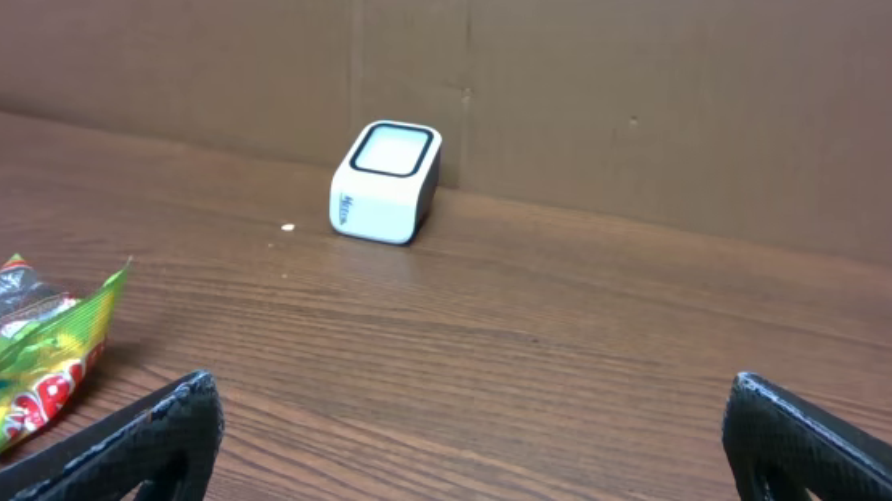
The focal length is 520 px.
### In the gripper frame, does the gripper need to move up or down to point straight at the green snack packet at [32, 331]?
down

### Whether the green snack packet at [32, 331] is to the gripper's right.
no

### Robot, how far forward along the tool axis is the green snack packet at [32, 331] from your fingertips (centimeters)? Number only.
16.0

